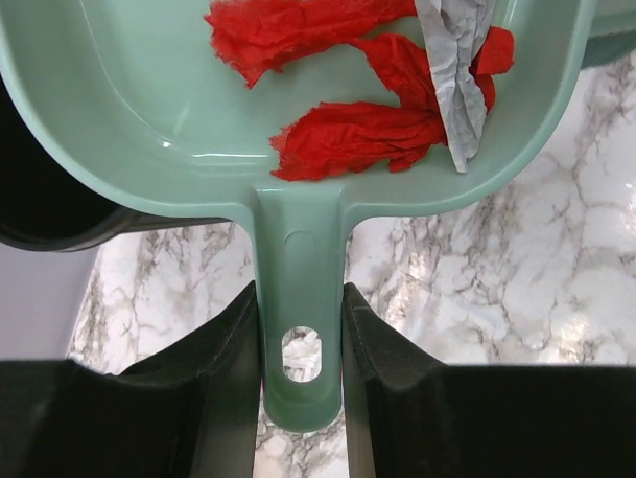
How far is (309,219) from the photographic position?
11.7 centimetres

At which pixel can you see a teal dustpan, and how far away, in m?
(120, 109), 0.122 m

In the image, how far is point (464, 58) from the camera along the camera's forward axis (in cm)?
11.0

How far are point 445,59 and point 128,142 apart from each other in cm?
9.3

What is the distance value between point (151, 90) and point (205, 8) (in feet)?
0.093

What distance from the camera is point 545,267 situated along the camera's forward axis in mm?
399

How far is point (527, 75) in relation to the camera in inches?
4.40

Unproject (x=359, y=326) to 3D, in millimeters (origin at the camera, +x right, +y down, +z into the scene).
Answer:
(10, 21, 100)

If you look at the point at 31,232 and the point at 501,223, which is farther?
the point at 501,223

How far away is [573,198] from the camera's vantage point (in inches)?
15.29

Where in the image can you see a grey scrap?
(454, 57)

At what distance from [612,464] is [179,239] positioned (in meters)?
0.556

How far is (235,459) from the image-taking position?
0.083 metres

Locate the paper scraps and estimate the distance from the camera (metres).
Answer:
(350, 140), 0.119 metres

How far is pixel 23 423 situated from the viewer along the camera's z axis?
0.031 meters

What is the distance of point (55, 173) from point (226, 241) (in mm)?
233

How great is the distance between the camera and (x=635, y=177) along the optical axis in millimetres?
371

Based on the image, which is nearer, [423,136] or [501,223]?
[423,136]

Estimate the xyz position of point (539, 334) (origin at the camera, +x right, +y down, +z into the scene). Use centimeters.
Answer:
(22.0, 9.5, 40.2)

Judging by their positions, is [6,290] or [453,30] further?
[6,290]
